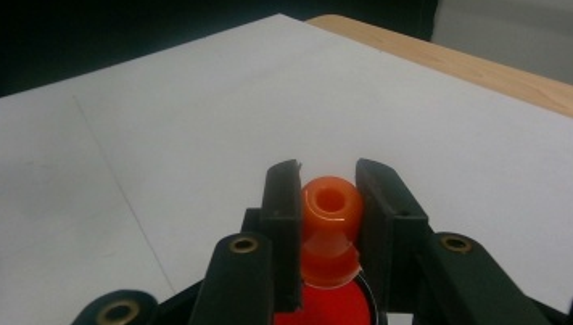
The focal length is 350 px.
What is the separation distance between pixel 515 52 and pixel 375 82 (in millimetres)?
1354

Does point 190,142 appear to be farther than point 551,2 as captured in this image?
No

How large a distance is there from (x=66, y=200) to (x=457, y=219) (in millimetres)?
254

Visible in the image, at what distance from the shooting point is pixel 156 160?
10.61 inches

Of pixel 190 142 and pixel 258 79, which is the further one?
pixel 258 79

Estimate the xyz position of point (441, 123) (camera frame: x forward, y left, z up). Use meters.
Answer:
(0.271, -0.122, 0.031)

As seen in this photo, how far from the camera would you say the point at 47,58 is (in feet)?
1.463

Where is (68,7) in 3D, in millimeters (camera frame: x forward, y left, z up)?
(463, 282, 201)

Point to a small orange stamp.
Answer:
(329, 227)

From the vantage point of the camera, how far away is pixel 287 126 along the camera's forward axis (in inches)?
11.32

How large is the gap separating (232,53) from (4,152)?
24.0cm

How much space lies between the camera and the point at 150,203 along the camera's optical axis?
0.233 meters

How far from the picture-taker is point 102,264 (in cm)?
19.8

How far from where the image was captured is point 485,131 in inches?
10.14

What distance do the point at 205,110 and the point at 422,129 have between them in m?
0.187

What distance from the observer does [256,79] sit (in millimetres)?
357

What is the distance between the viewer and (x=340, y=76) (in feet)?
1.139

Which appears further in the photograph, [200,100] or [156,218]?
[200,100]
